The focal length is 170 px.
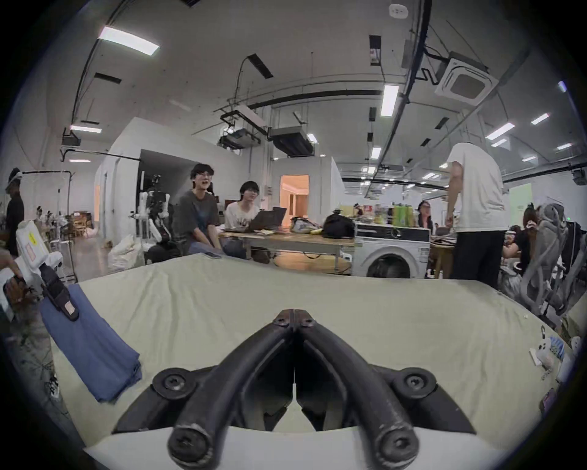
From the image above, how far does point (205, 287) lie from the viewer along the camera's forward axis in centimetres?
63.5

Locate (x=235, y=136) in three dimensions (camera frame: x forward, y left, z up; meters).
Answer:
(4.841, 1.856, 3.180)

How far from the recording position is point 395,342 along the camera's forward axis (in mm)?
343

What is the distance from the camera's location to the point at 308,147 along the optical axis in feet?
17.975

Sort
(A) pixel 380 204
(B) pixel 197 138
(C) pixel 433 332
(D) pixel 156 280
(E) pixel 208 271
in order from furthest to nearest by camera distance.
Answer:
1. (B) pixel 197 138
2. (A) pixel 380 204
3. (E) pixel 208 271
4. (D) pixel 156 280
5. (C) pixel 433 332

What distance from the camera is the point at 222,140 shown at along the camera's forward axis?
5031 mm

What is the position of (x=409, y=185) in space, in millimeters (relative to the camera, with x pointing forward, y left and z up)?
(6902, -5558, 2359)

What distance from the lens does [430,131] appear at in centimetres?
501.2

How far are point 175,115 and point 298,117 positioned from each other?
183.83 inches

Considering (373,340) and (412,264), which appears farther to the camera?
(412,264)

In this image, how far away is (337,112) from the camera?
212.74 inches

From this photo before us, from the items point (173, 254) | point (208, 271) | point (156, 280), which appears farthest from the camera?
point (173, 254)

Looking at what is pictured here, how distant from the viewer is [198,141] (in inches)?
160.92

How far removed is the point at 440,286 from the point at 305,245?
0.928m

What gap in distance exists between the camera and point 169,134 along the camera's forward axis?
3.171 metres

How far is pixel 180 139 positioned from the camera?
3530 mm

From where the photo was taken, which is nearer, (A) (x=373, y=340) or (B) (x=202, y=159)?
(A) (x=373, y=340)

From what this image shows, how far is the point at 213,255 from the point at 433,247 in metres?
1.598

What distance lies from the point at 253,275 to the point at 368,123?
7645 millimetres

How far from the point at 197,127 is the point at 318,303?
7.259 meters

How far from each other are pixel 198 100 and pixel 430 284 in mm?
7127

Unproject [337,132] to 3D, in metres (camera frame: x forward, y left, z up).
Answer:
(6.609, -1.909, 4.516)

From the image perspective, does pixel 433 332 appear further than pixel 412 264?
No
